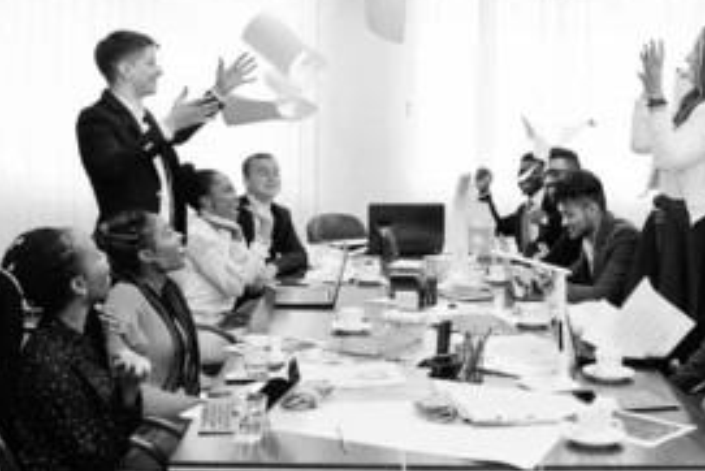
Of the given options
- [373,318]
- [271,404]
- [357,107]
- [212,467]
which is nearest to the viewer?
[212,467]

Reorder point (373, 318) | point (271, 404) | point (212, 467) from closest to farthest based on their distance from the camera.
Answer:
point (212, 467) < point (271, 404) < point (373, 318)

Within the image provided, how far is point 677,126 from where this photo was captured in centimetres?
355

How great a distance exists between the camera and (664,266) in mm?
3621

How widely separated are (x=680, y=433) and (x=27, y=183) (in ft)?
20.3

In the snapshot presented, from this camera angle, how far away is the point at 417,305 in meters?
4.01

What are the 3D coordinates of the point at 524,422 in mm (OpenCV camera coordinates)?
(392, 426, 2408)

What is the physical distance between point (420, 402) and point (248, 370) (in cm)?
56

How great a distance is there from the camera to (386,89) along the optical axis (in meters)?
7.61

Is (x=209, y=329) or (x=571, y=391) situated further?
(x=209, y=329)

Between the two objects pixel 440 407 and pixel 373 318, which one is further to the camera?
pixel 373 318

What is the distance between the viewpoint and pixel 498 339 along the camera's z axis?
11.0 ft

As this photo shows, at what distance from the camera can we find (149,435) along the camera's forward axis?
2.79 meters

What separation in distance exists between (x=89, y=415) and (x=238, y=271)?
1758 millimetres

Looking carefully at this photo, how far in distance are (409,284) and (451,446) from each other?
2.44 m

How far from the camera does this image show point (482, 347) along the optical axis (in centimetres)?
286

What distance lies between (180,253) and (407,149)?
430 cm

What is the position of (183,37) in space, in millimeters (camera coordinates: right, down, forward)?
(-1212, -1423, 7570)

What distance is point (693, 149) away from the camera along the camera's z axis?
3374 mm

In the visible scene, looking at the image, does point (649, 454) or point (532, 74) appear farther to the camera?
point (532, 74)

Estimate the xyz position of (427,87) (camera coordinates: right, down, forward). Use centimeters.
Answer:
(55, -108, 763)

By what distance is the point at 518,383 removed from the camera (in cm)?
278

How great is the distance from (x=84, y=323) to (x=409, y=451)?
3.39ft
